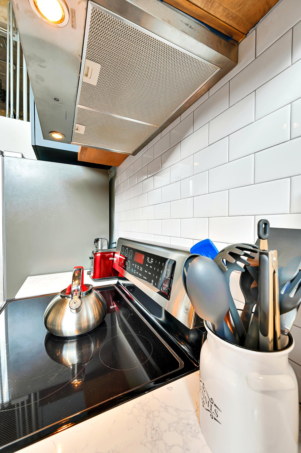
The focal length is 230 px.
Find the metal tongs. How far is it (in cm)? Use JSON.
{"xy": [268, 293], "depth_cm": 35.4}
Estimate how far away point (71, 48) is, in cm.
54.3
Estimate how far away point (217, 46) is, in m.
0.563
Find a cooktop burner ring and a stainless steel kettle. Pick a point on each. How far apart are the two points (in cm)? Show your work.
Cooktop burner ring: pixel (138, 351), depth ≈ 65.6 cm
Stainless steel kettle: pixel (74, 309), depth ≈ 71.9 cm
Difference in the image plane ≈ 22.5 cm
Depth difference = 71.9 − 65.6 = 6.3 cm
Total distance = √(difference in the image plane² + depth difference²) = √(22.5² + 6.3²) = 23.4 cm
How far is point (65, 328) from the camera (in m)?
0.703
